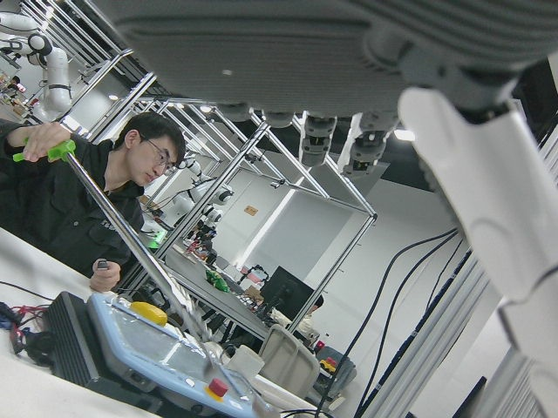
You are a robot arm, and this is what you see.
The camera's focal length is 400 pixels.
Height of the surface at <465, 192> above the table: 10 in
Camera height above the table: 8 in
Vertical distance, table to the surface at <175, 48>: 9 in
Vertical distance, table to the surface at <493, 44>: 10 in
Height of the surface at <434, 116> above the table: 10 in
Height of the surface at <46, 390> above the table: 0 in
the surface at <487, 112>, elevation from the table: 10 in
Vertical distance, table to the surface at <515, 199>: 10 in
